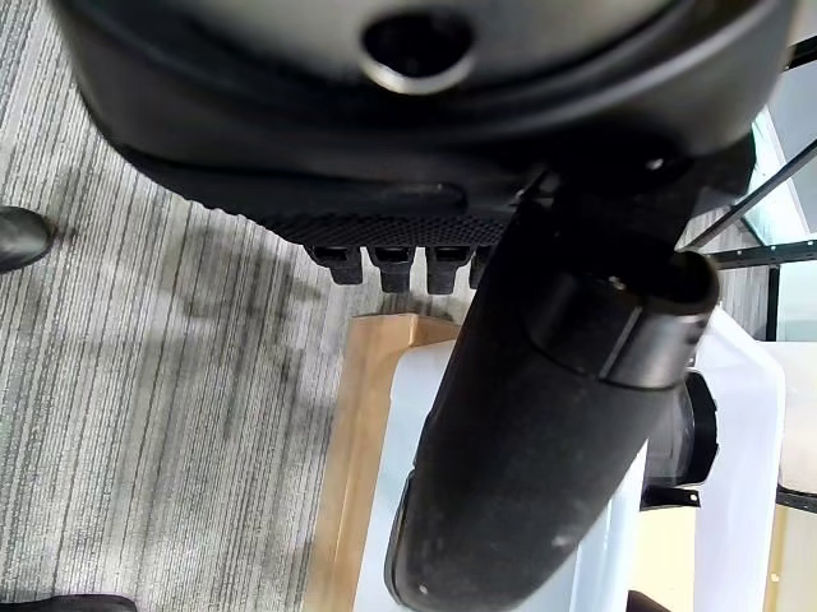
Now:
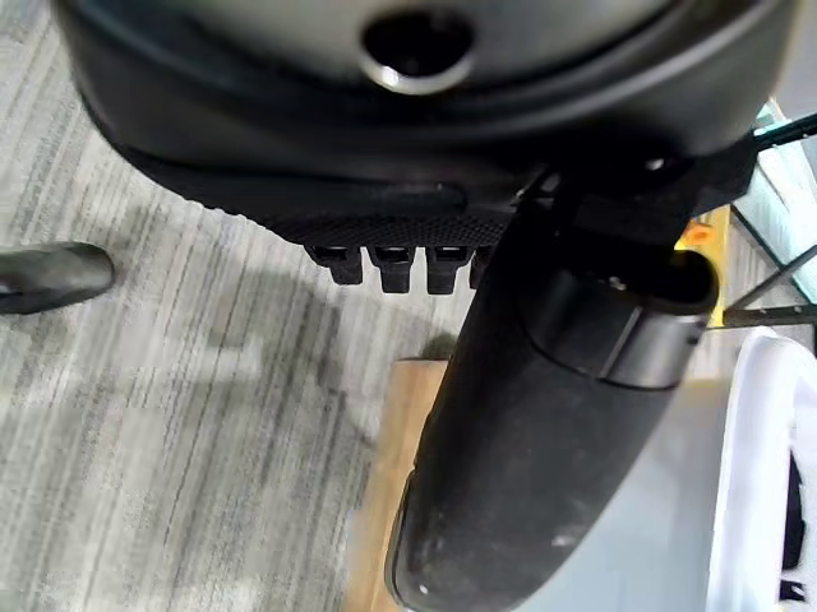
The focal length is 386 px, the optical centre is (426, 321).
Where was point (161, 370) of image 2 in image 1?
[110, 332]
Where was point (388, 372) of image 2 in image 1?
[346, 329]
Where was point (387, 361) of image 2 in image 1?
[344, 318]
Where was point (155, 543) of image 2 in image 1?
[122, 498]
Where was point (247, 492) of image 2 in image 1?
[210, 448]
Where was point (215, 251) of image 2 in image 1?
[154, 211]
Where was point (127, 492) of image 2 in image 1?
[87, 452]
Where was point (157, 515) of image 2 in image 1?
[121, 472]
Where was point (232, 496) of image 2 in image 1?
[196, 451]
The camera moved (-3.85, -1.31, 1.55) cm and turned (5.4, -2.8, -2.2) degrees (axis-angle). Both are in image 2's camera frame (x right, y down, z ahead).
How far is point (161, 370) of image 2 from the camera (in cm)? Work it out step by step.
Same point in image 1: (110, 332)
Lens distortion: small
With the camera's turn undone = (110, 332) rotated by (-5.4, 2.8, 2.2) degrees = (138, 356)
Disparity in x = 138 − 161 = -23 px
Pixels from centre = 138 − 426 = -288 px
Depth = (focal length × move right − pixels from centre × move ahead) ÷ disparity = (386 × (-3.85) − (-288) × 1.55) ÷ (-23) = (-1486.1 − (-446.4)) ÷ (-23) = -1039.7 ÷ (-23) = 45.2 cm
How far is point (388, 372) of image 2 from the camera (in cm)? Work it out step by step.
Same point in image 1: (346, 329)
Lens distortion: small
With the camera's turn undone = (346, 329) rotated by (-5.4, 2.8, 2.2) degrees = (364, 363)
Disparity in x = 364 − 388 = -24 px
Pixels from centre = 364 − 426 = -62 px
Depth = (focal length × move right − pixels from centre × move ahead) ÷ disparity = (386 × (-3.85) − (-62) × 1.55) ÷ (-24) = (-1486.1 − (-96.1)) ÷ (-24) = -1390 ÷ (-24) = 57.9 cm
